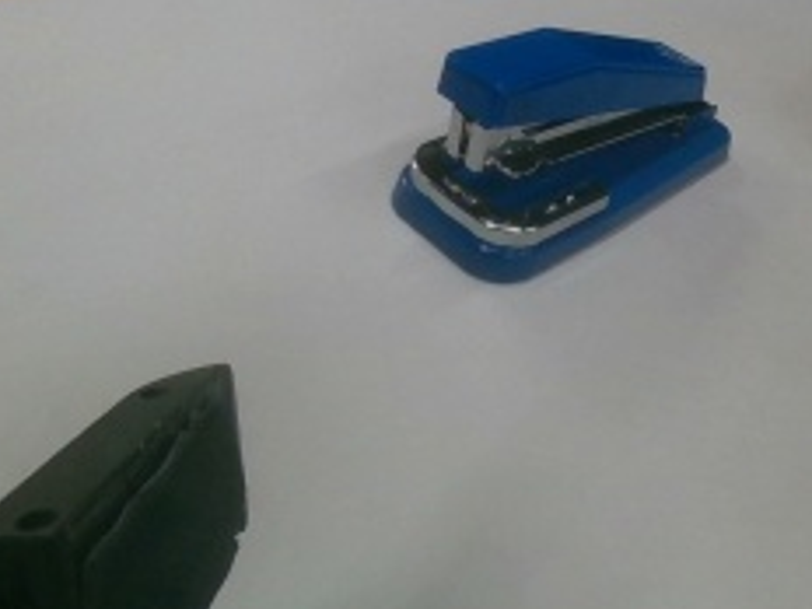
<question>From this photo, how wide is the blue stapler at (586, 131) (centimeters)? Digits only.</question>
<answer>6.7</answer>
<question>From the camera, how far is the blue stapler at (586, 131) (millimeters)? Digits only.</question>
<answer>244</answer>
